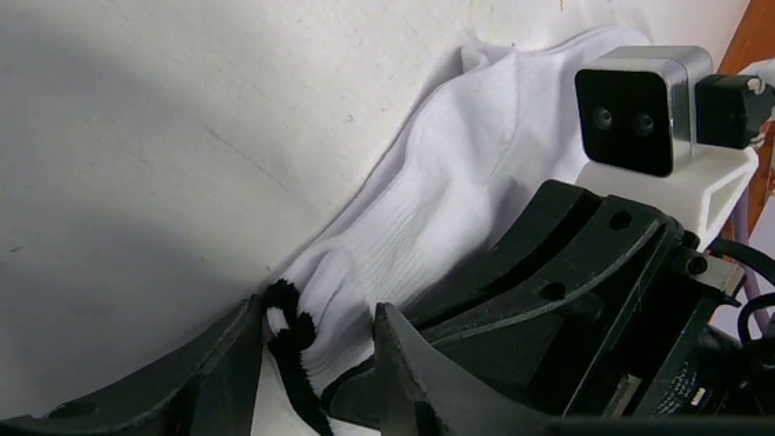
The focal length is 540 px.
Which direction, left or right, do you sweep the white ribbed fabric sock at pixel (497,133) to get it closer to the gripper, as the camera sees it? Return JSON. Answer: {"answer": "left"}
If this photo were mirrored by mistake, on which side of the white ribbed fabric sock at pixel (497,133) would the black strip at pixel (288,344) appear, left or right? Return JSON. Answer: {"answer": "right"}
